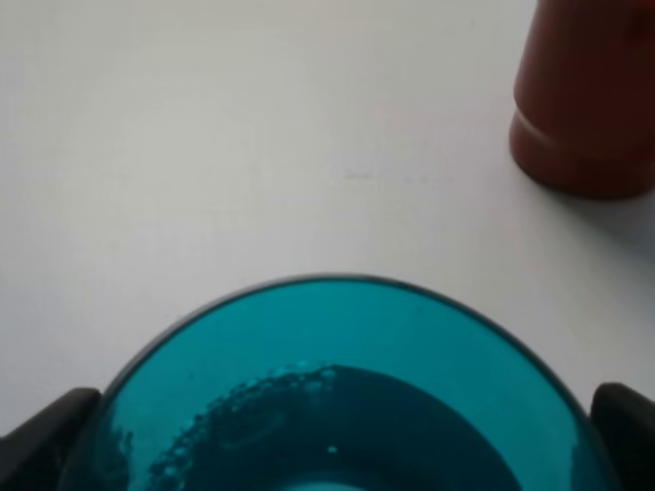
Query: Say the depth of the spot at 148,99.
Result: about 304 mm
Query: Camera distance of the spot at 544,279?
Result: about 235 mm
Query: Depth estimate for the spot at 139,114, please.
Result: about 297 mm
